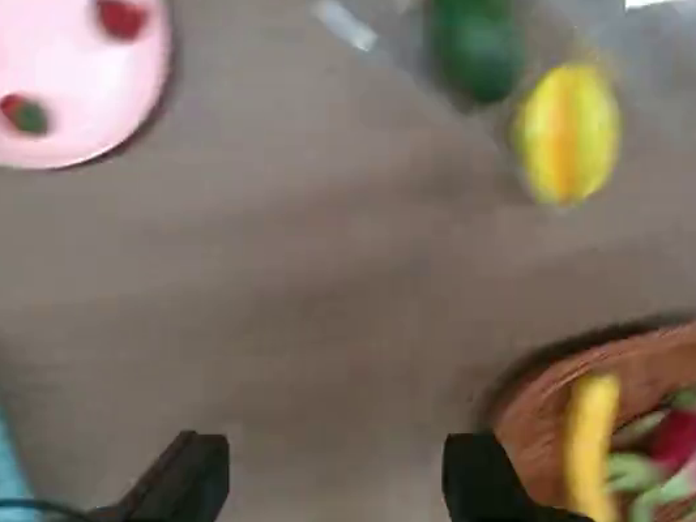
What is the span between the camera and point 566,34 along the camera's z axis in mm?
436

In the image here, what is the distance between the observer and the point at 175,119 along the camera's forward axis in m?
0.424

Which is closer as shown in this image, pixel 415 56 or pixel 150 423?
pixel 415 56

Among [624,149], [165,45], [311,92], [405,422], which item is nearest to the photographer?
[165,45]

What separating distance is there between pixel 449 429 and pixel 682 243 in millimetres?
309

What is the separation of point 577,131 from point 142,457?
49.2 centimetres

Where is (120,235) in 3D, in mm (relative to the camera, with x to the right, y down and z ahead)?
(-195, -22, 444)

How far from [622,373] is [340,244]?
0.331 m

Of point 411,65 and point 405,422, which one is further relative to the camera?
point 405,422

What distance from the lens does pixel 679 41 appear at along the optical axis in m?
0.447

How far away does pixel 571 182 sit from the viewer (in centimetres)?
38.5

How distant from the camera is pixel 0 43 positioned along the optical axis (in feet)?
1.281

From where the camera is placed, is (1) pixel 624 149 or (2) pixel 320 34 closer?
(2) pixel 320 34

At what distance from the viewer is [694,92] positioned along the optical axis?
46.0cm

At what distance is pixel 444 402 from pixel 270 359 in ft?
0.611

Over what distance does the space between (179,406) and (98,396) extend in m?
0.074

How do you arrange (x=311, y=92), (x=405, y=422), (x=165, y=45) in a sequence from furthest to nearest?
(x=405, y=422) > (x=311, y=92) > (x=165, y=45)

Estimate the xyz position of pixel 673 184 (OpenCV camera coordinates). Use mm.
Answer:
(320, -75, 482)

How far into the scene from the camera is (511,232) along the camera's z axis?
0.479 m

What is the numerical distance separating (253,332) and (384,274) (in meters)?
0.134

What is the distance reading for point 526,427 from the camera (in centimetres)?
51.5

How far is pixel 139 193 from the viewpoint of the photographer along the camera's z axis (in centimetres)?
43.7

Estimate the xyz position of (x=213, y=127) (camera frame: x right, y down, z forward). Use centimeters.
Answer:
(-11.1, -11.1, 42.9)
